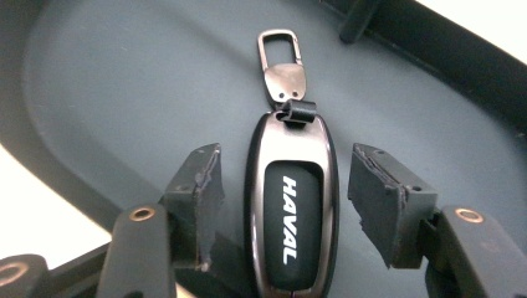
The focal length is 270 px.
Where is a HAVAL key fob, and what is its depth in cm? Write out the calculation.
Position in the image: (291, 183)
Edges: (247, 196), (337, 196)
Size in pixels = 337 - 247 = 90 px
Physical size ≈ 3.2 cm
Distance = focal length · physical size / size in pixels = 270 · 3.2 / 90 = 9.6 cm
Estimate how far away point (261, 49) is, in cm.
14.4
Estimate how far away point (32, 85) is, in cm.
14.0
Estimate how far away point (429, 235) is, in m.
0.07
